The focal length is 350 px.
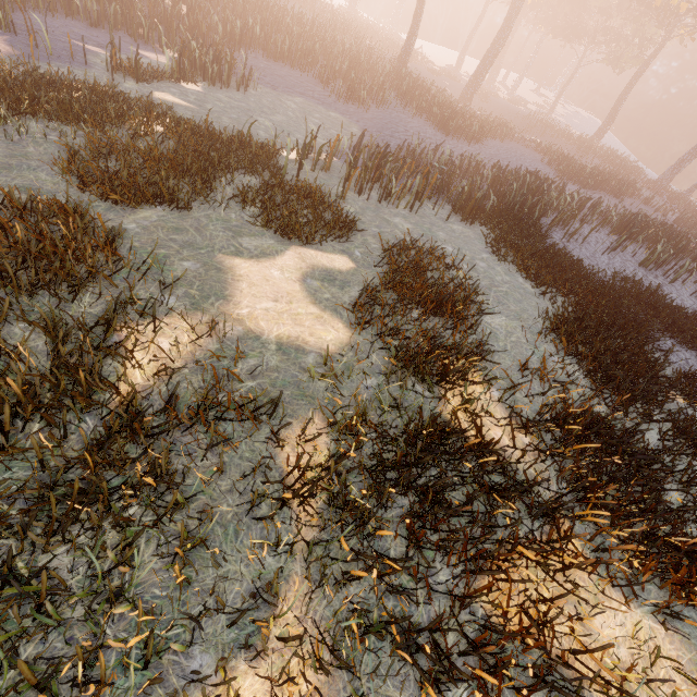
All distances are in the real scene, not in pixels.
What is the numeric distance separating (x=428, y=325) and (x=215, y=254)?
12.4ft

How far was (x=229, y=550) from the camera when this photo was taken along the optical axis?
2.95 meters

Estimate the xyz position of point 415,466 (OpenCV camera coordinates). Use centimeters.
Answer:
(75, 133, 391)

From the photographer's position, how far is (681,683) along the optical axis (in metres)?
3.31

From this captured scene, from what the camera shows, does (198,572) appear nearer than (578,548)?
Yes

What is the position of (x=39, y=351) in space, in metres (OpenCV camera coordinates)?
(-3.27, 0.03, 3.69)

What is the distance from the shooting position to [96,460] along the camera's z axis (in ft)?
9.83

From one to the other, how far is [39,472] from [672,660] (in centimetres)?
601

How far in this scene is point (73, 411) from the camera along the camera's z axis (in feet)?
10.6

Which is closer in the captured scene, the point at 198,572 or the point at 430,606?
the point at 198,572

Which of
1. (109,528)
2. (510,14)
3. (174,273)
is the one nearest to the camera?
(109,528)

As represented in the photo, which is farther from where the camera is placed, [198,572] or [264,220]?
[264,220]

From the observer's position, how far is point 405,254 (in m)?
7.95

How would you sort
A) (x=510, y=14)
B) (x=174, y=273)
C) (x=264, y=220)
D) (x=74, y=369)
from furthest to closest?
(x=510, y=14) > (x=264, y=220) > (x=174, y=273) > (x=74, y=369)

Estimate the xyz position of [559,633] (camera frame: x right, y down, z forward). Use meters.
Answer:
(1.99, 2.69, 3.29)

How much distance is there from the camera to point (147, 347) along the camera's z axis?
4.11 metres

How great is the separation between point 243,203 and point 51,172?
126 inches

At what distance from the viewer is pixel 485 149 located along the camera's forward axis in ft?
79.3

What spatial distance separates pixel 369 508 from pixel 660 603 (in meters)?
3.27

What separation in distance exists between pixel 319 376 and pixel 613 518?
4070 mm

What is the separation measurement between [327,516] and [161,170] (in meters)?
6.92

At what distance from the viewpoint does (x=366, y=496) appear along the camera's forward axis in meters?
3.37

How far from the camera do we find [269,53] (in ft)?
61.7
